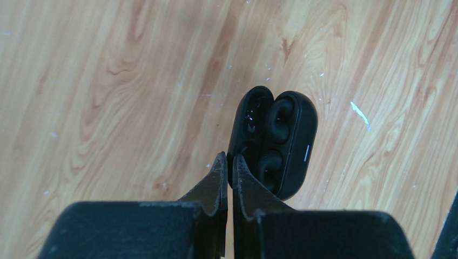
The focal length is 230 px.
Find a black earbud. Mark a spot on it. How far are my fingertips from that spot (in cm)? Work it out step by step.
Where the fingertips would meet: at (231, 159), depth ≈ 14.9 cm
Black earbud: at (280, 111), depth ≈ 13.5 cm
Ahead = object depth − fingertip depth = 13.5 − 14.9 = -1.4 cm
Right of the fingertips ≈ 2.9 cm
Down from the fingertips ≈ -2.9 cm
Total distance = √(ahead² + right² + down²) = √((-1.4)² + 2.9² + (-2.9)²) = 4.3 cm
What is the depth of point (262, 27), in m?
0.239
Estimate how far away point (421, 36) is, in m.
0.227
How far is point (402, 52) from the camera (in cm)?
22.9
